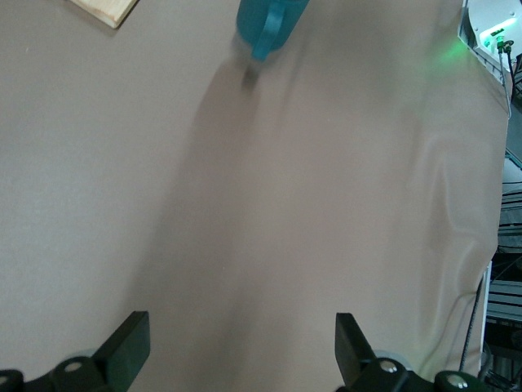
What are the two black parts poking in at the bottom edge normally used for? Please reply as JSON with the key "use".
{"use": "gripping and holding objects"}
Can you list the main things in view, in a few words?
Gripper fingers, teal object, beige surface, pale corner piece, green-lit device, cables
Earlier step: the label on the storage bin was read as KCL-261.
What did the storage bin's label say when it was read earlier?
The storage bin's label was read as KCL-261.
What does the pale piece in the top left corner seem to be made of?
It seems to be made of light-coloured wood.
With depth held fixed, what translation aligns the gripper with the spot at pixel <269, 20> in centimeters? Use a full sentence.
The planar move that aligns the end effector with the spot at pixel <269, 20> is 1.7 centimetres to the right and 26.0 centimetres up.
